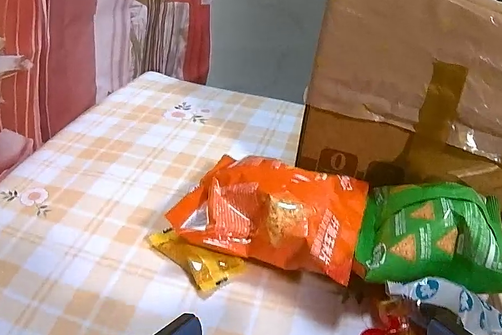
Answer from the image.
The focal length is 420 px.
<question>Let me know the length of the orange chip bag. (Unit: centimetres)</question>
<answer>13.0 cm.</answer>
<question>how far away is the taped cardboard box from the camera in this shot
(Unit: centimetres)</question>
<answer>31.7 cm.</answer>
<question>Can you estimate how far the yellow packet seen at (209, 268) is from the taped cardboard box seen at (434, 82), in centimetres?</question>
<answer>22.9 cm.</answer>
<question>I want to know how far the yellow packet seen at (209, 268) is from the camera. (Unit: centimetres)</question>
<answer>28.7 cm.</answer>
